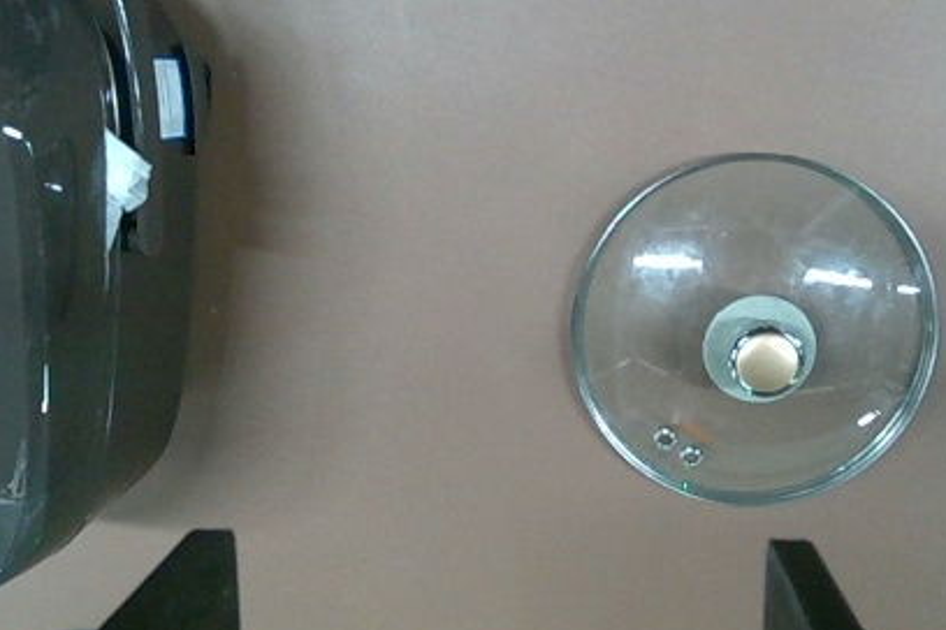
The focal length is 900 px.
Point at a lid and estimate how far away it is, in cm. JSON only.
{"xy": [754, 313], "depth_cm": 55.5}
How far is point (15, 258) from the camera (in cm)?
40.2
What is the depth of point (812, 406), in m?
0.601
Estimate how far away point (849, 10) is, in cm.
55.9
